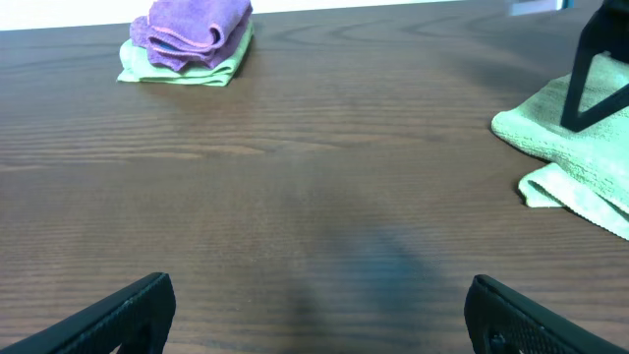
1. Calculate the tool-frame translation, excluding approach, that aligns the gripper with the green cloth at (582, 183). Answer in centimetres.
23 to the right, then 5 down
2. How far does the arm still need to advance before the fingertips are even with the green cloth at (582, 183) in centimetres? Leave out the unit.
17
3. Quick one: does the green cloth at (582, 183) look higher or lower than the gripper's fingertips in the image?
higher
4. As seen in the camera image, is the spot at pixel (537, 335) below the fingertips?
yes
